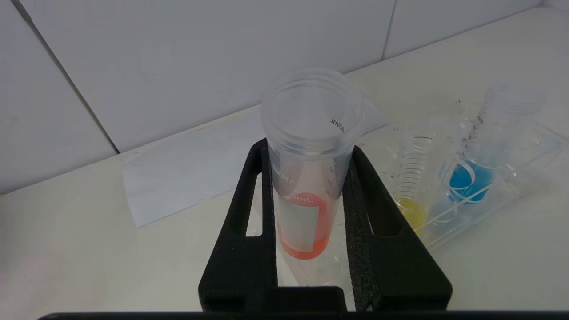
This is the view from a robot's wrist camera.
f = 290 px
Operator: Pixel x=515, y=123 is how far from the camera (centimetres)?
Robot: 18.4 centimeters
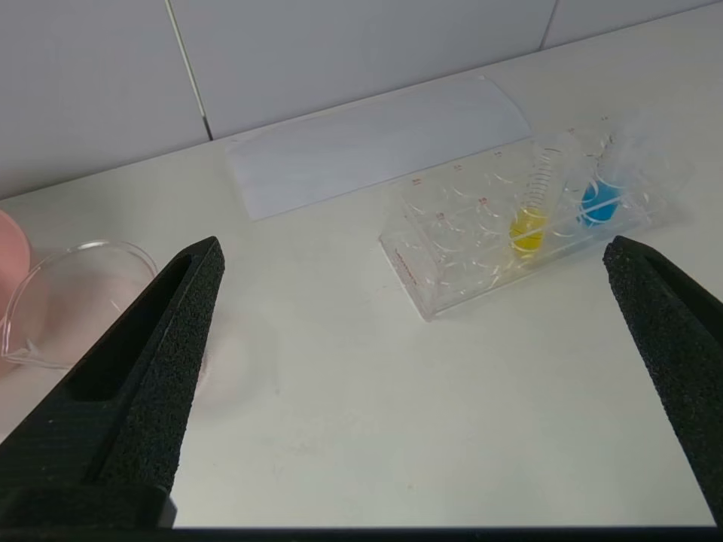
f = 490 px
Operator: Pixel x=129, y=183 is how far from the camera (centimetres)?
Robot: 45.4 centimeters
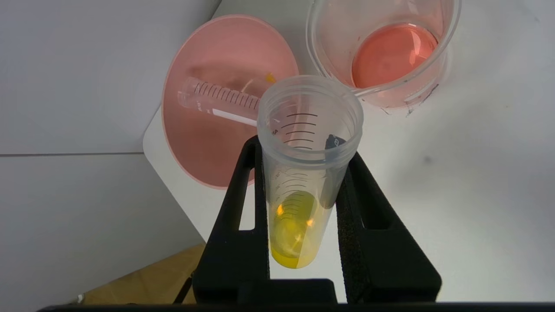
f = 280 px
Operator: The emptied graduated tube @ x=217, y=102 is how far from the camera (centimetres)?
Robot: 26.6 centimeters
